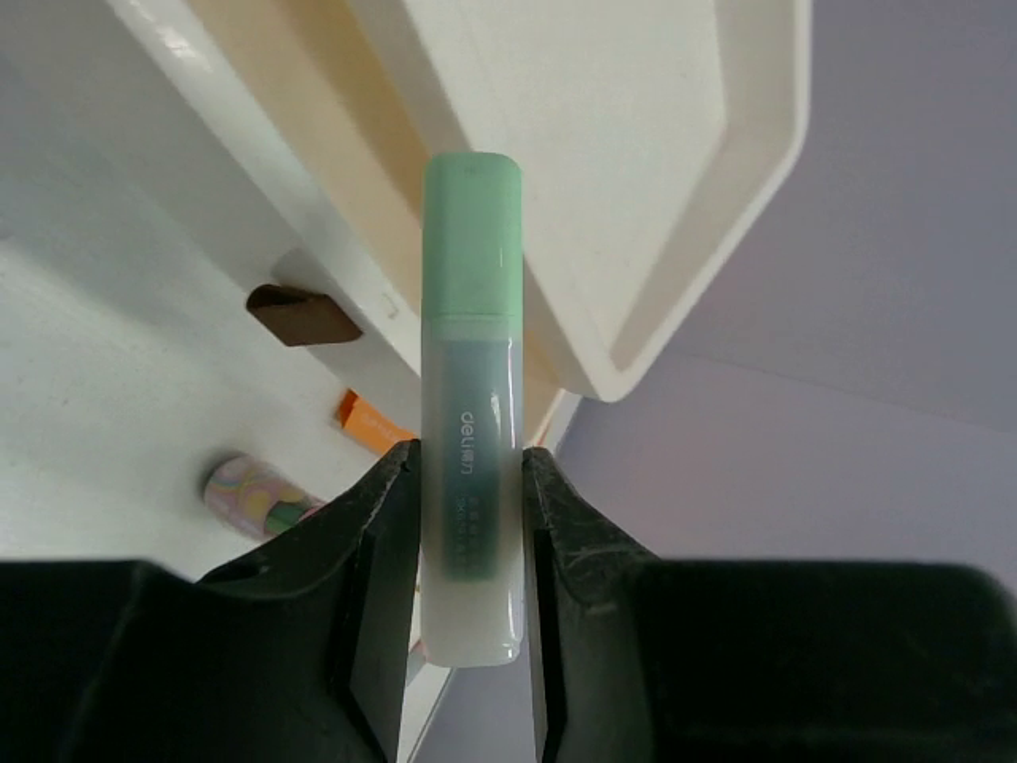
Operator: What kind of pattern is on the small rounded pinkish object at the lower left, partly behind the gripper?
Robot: Colourful curved bands and patches
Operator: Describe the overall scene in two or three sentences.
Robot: A dark two-fingered gripper holds a marker with a light green cap and a translucent body upright in the middle of the view. Behind it are pale, cream-coloured tray-like containers on a light surface. A small brown piece, an orange item and a rounded, colourfully patterned object lie nearby.
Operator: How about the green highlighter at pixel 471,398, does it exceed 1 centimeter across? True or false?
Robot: True.
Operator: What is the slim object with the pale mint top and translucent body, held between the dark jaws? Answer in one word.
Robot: Highlighter
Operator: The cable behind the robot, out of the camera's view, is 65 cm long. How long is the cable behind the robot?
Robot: 65 cm
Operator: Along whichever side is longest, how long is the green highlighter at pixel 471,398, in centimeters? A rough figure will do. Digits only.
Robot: 11
